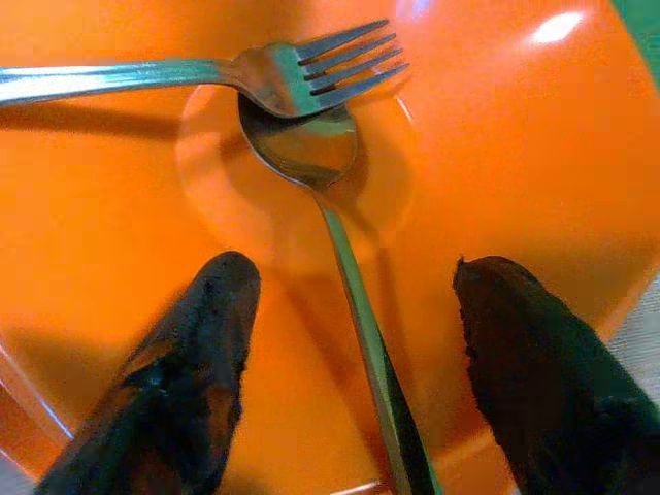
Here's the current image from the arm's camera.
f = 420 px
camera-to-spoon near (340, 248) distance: 10.8cm.
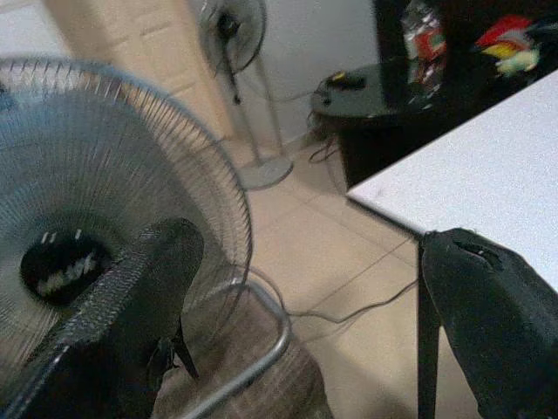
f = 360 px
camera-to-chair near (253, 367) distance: 49.0cm.
